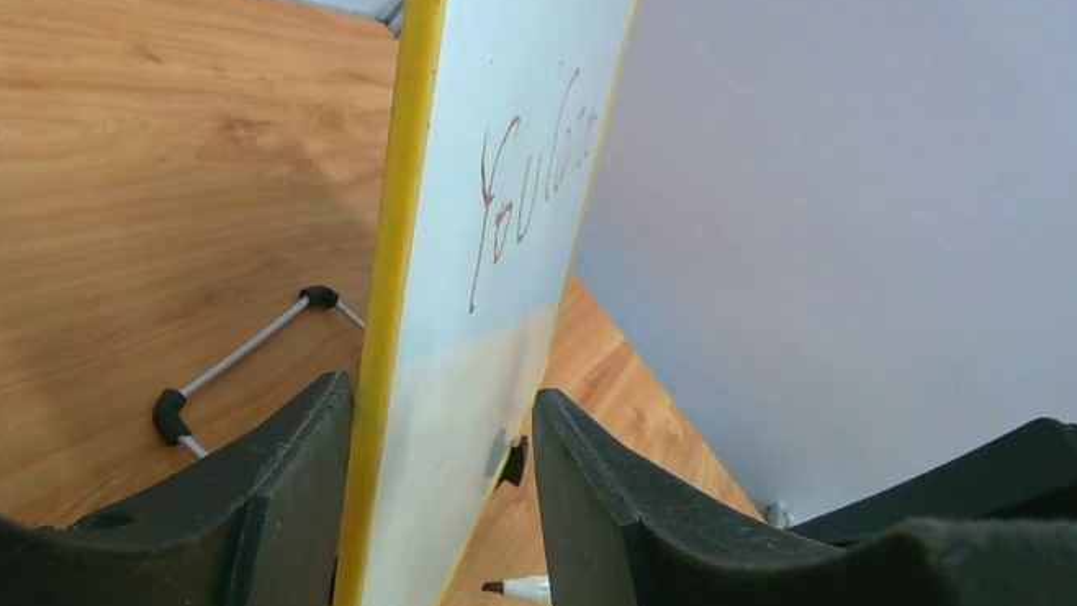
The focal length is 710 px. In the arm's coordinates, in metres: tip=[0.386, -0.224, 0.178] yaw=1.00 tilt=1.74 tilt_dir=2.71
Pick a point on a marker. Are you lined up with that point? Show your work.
Marker: pixel (531, 588)
Where the gripper would land if lowered straight down: (394, 433)
Offset right in the picture: about 0.206 m
Offset up in the picture: about 0.111 m, after correcting for the viewing angle (in raw pixels, the point is below the landing spot)
Picture right, in the arm's axes = (cos(yaw), sin(yaw)) = (cos(1.00), sin(1.00)) = (0.540, 0.841)
Picture up, in the arm's axes = (-sin(yaw), cos(yaw)) = (-0.841, 0.540)
Move = offset right * picture right + offset up * picture up = 0.206 * (0.540, 0.841) + 0.111 * (-0.841, 0.540) = (0.018, 0.233) m
New position = tip + move = (0.386, -0.224) + (0.018, 0.233) = (0.404, 0.009) m
Length of the move = sqrt(0.018^2 + 0.233^2) = 0.234 m
Lined up (within 0.02 m)? 0.234 >= 0.02, so no
